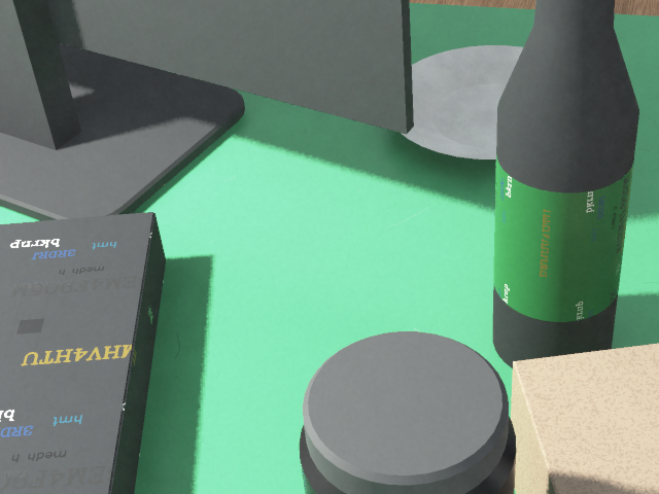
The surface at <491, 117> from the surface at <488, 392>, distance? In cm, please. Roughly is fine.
40 centimeters
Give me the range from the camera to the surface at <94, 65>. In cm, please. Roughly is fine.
80 centimeters
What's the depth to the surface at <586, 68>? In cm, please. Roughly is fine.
43 centimeters
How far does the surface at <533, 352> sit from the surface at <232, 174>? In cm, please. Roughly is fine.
25 centimeters
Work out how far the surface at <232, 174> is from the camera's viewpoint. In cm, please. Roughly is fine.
69 centimeters
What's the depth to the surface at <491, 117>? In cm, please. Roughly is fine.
71 centimeters
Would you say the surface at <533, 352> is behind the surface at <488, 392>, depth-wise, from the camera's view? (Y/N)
Y
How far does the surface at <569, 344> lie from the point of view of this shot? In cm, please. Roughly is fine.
51 centimeters
